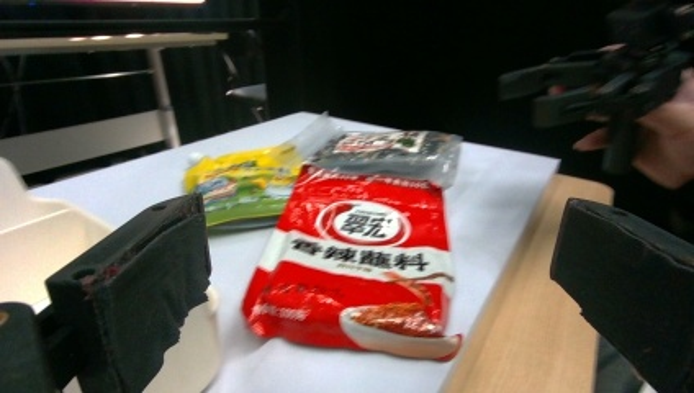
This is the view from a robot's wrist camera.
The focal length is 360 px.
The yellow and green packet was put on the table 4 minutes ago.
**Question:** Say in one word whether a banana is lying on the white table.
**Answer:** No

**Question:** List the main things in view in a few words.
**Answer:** Red packet, yellow-green packet, clear-and-dark packet, white container, table, black grippers, hand

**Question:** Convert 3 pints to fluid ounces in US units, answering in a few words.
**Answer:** 48 US fluid ounces

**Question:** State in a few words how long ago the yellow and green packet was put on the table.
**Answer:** 4 minutes ago

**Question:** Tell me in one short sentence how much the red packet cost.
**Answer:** I can't tell the price of the red packet from the photo.

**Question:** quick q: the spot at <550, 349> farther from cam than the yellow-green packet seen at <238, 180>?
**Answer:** No.

